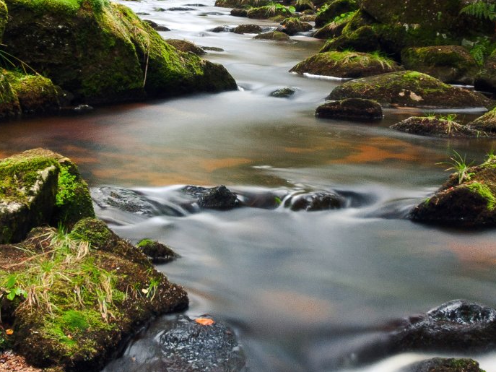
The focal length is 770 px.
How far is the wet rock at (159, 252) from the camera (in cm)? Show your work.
Endpoints: (142, 238), (168, 262)
Actual size ≈ 24.9 cm
Apparent size = √((168 − 142)² + (262 − 238)²) = 35 px
Depth = focal length × actual size ÷ apparent size = 770 × 24.9 ÷ 35 = 547.8 cm
